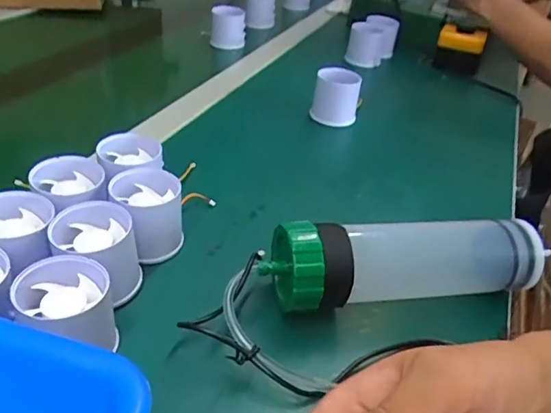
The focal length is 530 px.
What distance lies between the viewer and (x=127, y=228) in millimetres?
356

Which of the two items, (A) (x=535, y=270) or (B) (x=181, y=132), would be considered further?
(B) (x=181, y=132)

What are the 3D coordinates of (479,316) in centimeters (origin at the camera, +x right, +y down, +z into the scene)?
(14.9, 8.1, 38.5)

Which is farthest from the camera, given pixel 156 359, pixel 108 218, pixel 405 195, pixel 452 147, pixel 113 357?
pixel 405 195

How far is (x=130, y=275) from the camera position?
0.359 meters

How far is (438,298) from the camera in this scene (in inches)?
14.85

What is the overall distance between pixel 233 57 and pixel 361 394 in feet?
2.447

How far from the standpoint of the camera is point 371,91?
2.693 ft

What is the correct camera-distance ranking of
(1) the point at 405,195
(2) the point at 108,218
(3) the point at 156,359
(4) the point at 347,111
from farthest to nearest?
(1) the point at 405,195 → (4) the point at 347,111 → (2) the point at 108,218 → (3) the point at 156,359

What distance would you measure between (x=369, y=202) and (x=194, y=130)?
1.953 feet

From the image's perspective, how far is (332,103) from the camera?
2.020ft

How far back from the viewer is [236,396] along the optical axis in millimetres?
309

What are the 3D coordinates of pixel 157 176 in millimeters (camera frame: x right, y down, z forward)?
(-89, -23, 399)

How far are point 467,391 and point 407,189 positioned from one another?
32.36 inches

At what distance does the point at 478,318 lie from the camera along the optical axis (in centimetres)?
38.4

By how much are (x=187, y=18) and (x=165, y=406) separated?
1.342 m

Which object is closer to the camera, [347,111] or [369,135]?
[347,111]

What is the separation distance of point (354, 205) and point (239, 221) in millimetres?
617

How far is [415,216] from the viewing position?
1.021 meters

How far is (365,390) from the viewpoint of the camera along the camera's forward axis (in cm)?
19.4

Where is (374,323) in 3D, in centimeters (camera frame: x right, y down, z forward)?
(6.8, 8.1, 36.2)

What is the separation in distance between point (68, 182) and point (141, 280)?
97 millimetres

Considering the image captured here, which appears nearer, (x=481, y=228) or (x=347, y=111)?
(x=481, y=228)
